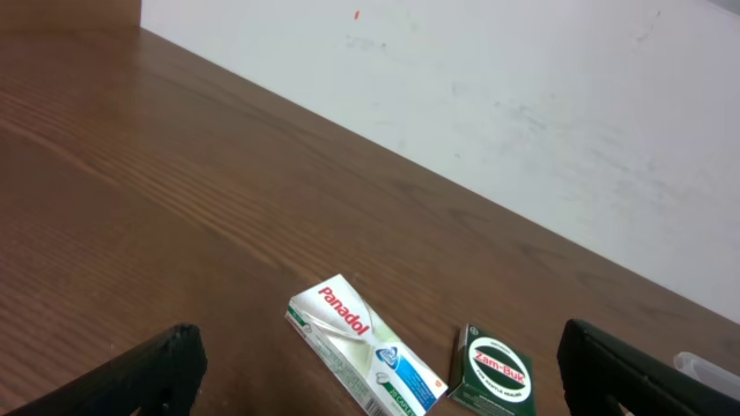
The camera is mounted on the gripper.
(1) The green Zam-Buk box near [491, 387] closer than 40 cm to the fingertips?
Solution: yes
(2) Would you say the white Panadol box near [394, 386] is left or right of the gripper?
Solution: It's right for the white Panadol box near [394, 386].
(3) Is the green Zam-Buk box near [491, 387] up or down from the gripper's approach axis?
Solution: Move down.
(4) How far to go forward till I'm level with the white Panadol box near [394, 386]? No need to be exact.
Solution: 4 in from the fingertips.
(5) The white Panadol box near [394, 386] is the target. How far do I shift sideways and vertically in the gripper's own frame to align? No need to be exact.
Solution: Go 1 in right and 6 in down.
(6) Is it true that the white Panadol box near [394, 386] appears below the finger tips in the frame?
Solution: Yes.
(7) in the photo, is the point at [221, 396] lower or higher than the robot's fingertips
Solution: In the photo, the point at [221, 396] appears lower than the robot's fingertips.
